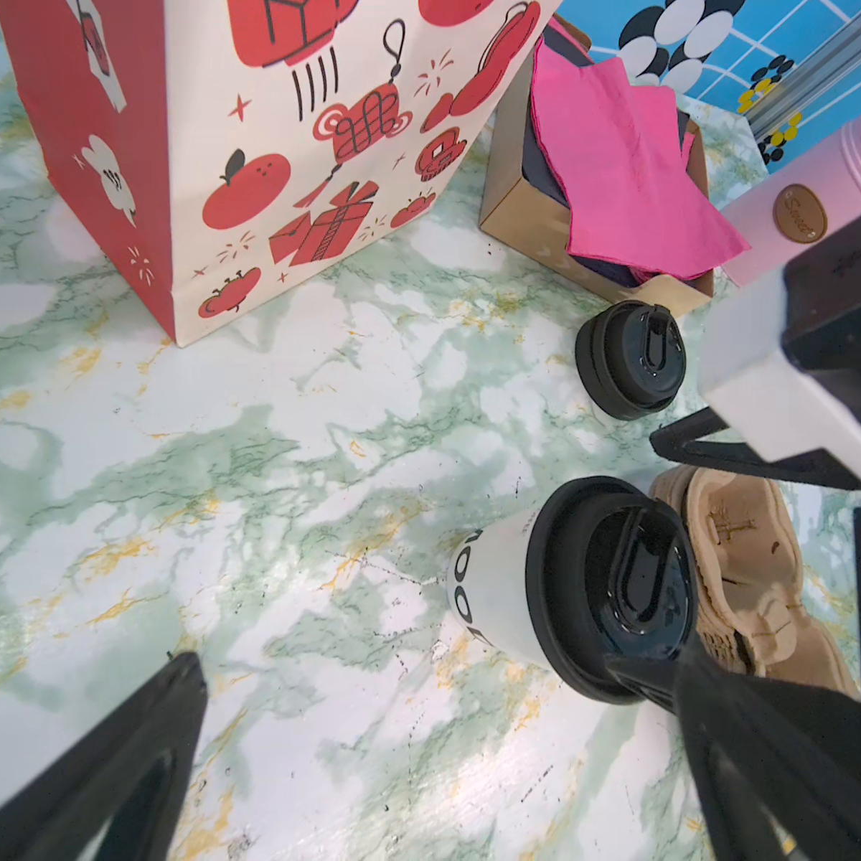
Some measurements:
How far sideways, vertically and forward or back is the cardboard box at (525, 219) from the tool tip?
right 6.1 cm, up 4.3 cm, forward 27.0 cm

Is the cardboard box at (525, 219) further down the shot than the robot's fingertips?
no

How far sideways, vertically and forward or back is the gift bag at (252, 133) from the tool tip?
left 4.9 cm, up 8.9 cm, forward 8.9 cm

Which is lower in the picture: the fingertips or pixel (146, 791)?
pixel (146, 791)

